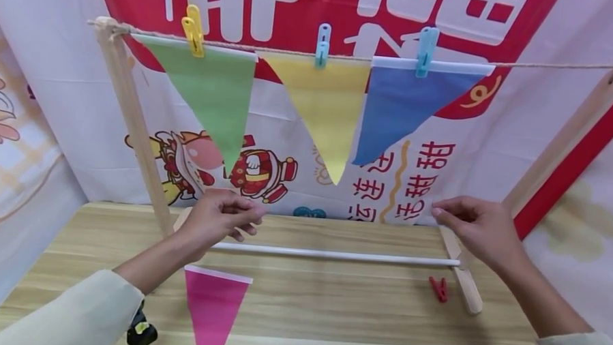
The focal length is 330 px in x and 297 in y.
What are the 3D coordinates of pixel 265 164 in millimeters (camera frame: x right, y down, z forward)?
(-87, -18, 700)

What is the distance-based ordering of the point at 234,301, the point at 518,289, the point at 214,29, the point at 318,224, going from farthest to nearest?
the point at 318,224 > the point at 234,301 > the point at 214,29 > the point at 518,289

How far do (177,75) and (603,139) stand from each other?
2.270ft

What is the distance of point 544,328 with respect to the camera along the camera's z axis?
1.236 feet

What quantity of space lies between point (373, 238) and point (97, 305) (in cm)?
54.2

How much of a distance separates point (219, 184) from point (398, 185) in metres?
0.382

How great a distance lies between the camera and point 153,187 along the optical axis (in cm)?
53.4

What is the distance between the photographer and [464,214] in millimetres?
508

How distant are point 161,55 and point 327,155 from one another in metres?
0.242

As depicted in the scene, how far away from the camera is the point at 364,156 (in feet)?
1.490

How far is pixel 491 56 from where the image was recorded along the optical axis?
1.633 ft

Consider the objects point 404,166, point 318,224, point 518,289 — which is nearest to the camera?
point 518,289

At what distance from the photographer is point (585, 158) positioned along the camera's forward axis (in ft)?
1.983

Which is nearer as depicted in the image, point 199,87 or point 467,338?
point 199,87

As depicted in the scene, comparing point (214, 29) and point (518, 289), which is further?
point (214, 29)

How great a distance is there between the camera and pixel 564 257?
0.642 meters

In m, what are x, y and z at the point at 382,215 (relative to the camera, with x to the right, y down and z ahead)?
(0.178, 0.113, 0.759)

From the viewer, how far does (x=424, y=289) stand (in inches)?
24.78

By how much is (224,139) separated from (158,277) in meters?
0.219

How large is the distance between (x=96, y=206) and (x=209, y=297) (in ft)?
1.196

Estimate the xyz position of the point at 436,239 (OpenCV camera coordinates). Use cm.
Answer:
(30.3, 17.4, 75.1)

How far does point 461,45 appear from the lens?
19.43 inches

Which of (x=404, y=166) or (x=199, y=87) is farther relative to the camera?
(x=404, y=166)
